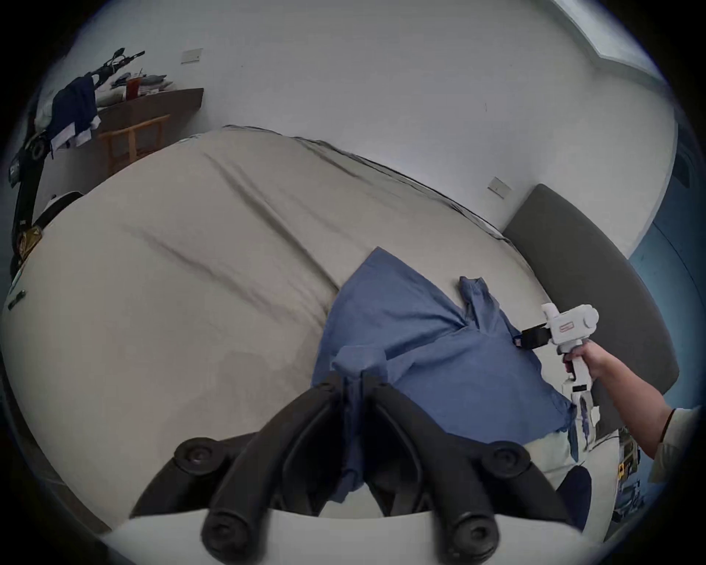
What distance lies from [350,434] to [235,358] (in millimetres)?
182

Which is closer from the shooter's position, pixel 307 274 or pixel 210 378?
pixel 210 378

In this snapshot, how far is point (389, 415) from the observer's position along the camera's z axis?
67mm

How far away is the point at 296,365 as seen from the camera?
22.8 cm

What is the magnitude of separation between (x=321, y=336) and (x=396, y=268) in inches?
8.43

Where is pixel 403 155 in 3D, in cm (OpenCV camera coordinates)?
(28.4, -73.5, 103.1)

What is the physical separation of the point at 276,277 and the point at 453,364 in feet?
0.983

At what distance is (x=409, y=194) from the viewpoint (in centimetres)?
86.1

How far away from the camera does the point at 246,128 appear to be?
34.04 inches

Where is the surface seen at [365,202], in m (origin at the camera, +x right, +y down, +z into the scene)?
(0.036, -0.248, 0.609)

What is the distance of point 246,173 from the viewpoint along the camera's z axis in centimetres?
49.4

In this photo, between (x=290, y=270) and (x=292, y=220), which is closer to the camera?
(x=290, y=270)

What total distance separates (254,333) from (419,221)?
62.8 cm

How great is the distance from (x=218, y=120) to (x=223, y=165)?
85.5 cm

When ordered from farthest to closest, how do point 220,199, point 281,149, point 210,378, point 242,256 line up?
point 281,149, point 220,199, point 242,256, point 210,378

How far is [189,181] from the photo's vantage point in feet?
1.261

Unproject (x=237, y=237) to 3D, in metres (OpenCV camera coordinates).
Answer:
(-0.203, -0.081, 0.326)

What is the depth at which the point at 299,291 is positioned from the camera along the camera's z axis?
303 mm

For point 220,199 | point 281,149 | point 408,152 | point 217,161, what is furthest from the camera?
point 408,152

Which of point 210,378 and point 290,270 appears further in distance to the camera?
point 290,270

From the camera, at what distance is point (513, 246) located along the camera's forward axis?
3.738 feet

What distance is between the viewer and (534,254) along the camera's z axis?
97.7cm

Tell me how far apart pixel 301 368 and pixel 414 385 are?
140 millimetres
